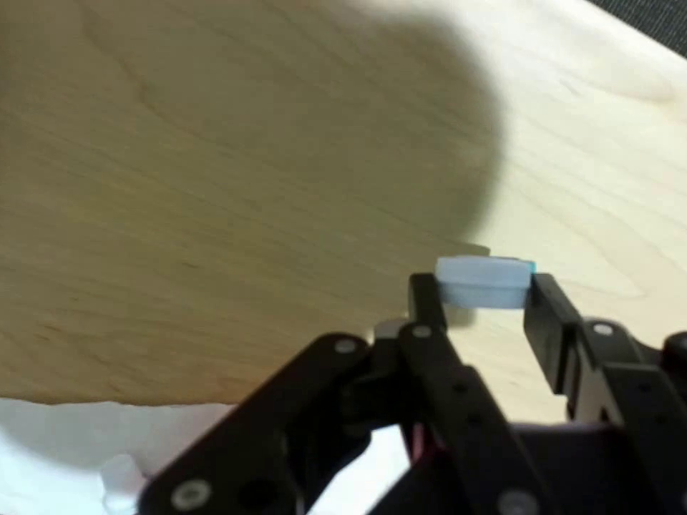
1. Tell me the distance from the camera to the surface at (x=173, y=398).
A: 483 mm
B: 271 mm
B: 271 mm
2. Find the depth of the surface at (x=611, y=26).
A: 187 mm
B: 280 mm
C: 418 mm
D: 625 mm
A: 187 mm
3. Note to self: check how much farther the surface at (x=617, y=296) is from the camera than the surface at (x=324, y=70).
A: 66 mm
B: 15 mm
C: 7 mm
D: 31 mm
D: 31 mm
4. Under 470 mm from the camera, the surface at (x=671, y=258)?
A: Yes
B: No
A: Yes
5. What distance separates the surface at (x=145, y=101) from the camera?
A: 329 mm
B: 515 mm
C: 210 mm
C: 210 mm
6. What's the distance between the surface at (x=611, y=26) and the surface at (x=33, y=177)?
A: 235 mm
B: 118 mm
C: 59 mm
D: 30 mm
A: 235 mm
